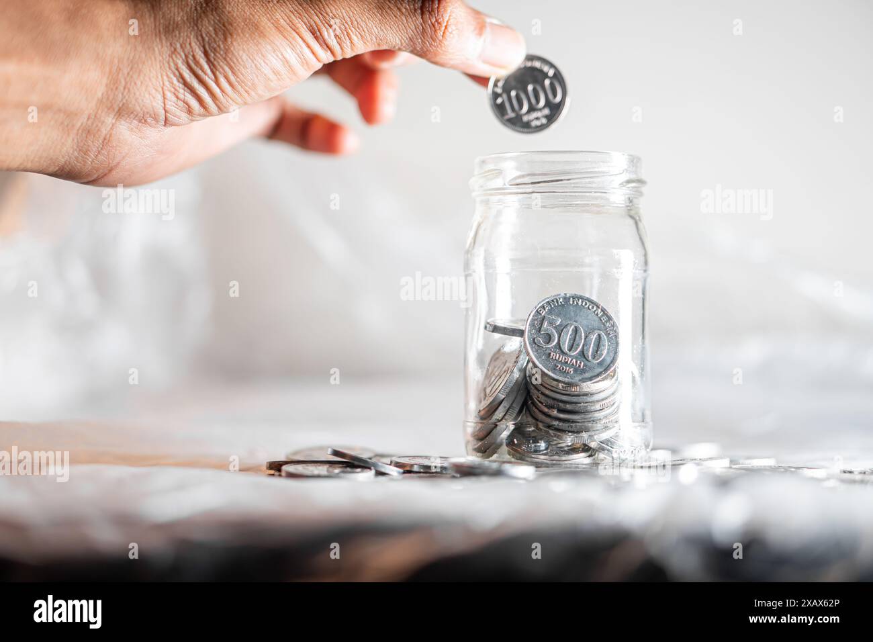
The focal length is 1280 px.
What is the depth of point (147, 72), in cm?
36.5
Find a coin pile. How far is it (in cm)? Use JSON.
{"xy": [387, 467], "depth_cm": 34.0}
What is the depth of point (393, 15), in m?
0.37
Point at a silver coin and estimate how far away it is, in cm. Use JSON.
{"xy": [572, 339], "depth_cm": 35.0}
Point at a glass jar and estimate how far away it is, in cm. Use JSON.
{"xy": [558, 311], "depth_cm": 35.3}
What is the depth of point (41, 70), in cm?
35.6
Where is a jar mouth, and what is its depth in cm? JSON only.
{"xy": [559, 173], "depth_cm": 37.6}
